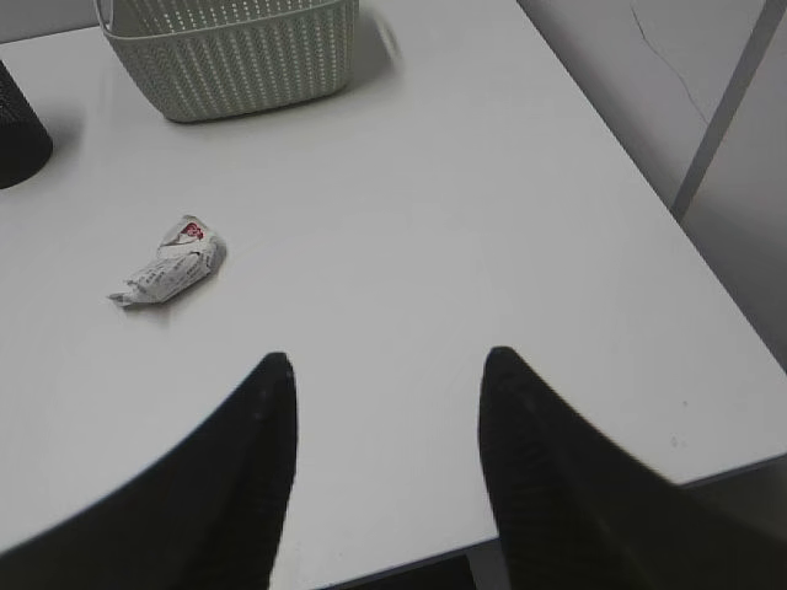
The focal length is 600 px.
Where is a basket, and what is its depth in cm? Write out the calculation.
Location: (234, 55)
Endpoints: (122, 62), (351, 62)
Size in pixels = 351 - 122 = 229 px
True size ≈ 17.1 cm
Depth = focal length * true size / size in pixels = 600 * 17.1 / 229 = 44.8 cm
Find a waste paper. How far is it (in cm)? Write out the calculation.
Location: (166, 264)
Endpoints: (141, 306), (212, 229)
Size in pixels = sqrt((212 - 141)^2 + (306 - 229)^2) = 105 px
True size ≈ 6.7 cm
Depth = focal length * true size / size in pixels = 600 * 6.7 / 105 = 38.3 cm
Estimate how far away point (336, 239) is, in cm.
42.2
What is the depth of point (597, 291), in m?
0.38
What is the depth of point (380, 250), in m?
0.41
